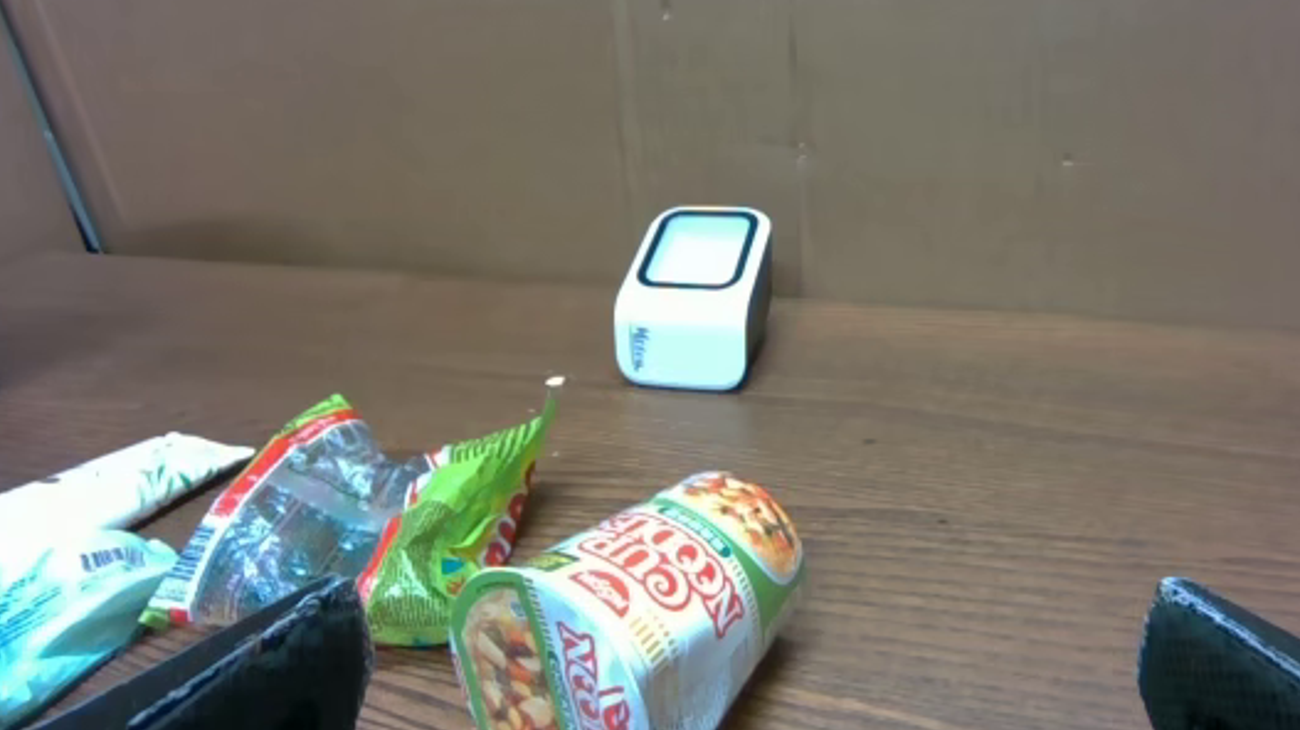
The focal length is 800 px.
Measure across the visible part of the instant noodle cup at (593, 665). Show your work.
True size ≈ 12.4 cm
Edge pixels: (477, 719), (803, 571)
Size in the image = √((803 - 477)² + (719 - 571)²) = 358 px
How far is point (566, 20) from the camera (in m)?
0.63
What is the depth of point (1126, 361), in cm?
53.4
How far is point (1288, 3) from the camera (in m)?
0.48
